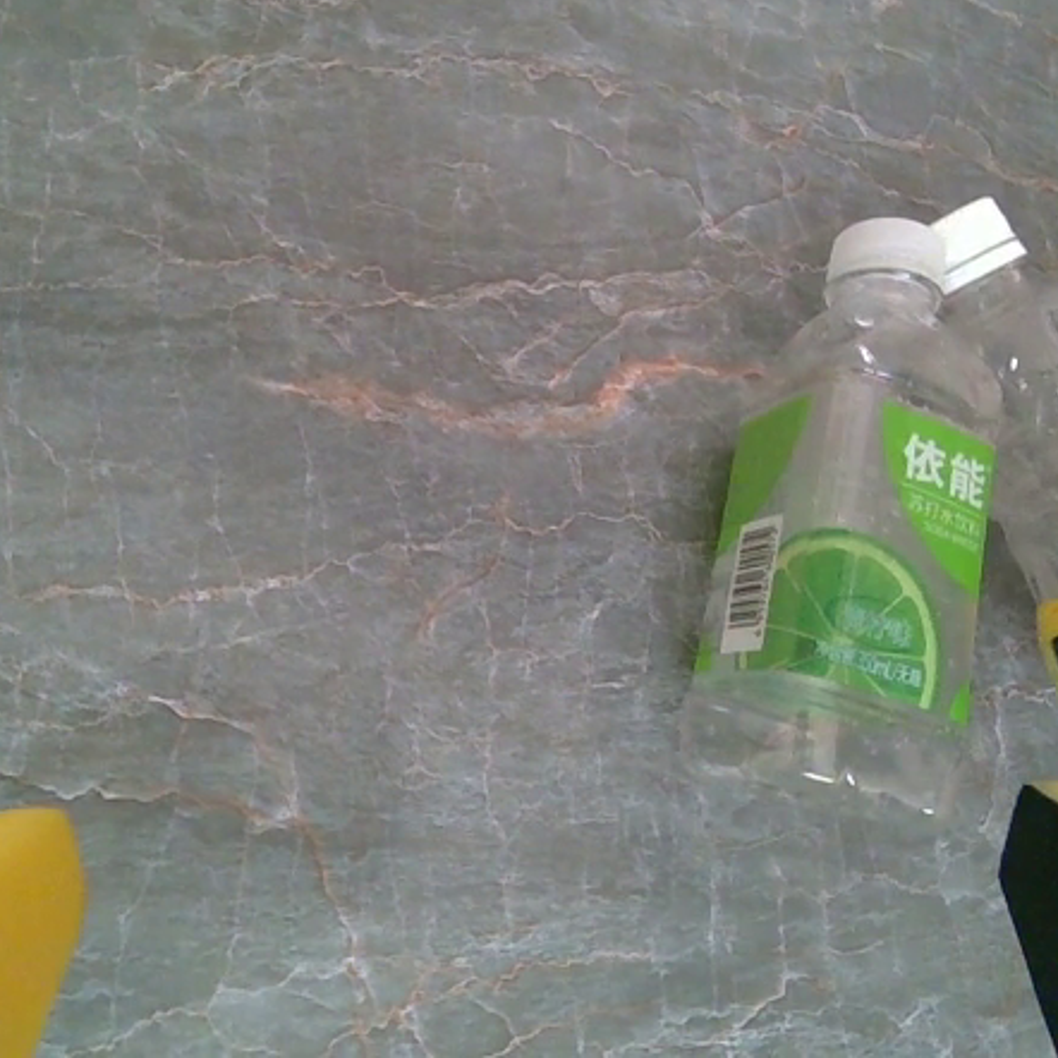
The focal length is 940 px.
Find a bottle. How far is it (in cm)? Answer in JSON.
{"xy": [843, 585], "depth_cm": 21.4}
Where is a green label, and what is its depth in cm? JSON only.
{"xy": [939, 465], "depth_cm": 23.0}
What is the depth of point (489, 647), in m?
0.24
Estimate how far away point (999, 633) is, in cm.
29.9
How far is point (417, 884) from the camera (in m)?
0.22
